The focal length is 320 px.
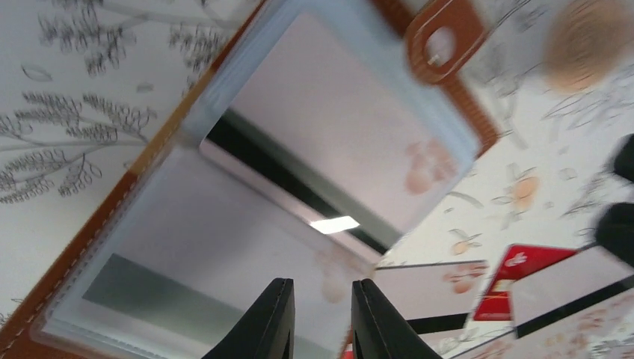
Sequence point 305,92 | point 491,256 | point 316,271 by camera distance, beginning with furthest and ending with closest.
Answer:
point 491,256
point 316,271
point 305,92

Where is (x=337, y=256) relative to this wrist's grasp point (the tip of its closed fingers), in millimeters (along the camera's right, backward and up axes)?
(6, -34, 3)

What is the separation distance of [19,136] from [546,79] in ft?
0.640

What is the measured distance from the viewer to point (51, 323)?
0.264 ft

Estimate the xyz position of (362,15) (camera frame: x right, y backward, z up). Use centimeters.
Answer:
(1.4, -10.2, 5.1)

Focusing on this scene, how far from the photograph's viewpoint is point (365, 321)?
2.95 inches

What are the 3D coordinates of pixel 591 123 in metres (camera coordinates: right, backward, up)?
(0.128, -0.150, 0.026)

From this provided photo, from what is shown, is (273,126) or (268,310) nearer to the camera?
(268,310)

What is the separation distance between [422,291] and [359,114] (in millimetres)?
107

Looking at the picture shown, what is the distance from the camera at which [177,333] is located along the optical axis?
0.103m

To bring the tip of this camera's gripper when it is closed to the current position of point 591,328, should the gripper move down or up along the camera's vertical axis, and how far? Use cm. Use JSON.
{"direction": "down", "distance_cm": 7.0}

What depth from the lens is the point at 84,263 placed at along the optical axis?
0.283ft

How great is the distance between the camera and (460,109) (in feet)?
0.421

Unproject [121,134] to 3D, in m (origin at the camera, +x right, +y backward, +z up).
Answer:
(-0.066, -0.107, 0.015)

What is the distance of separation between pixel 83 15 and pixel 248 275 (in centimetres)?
9.4

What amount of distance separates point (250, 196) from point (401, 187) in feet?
0.193

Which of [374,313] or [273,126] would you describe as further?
[273,126]

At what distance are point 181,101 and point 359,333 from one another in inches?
3.52

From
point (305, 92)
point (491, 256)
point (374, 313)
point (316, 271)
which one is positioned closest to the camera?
point (374, 313)

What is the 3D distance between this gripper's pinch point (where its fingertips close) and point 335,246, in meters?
0.034

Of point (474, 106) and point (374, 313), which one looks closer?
point (374, 313)

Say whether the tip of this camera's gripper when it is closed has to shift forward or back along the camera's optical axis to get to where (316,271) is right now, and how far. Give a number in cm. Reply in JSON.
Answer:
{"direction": "forward", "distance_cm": 3.0}

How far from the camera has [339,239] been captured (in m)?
0.128

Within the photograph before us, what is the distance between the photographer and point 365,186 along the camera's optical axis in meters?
0.124

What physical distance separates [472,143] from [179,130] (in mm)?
113

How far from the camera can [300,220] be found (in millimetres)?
121

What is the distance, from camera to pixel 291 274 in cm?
12.1
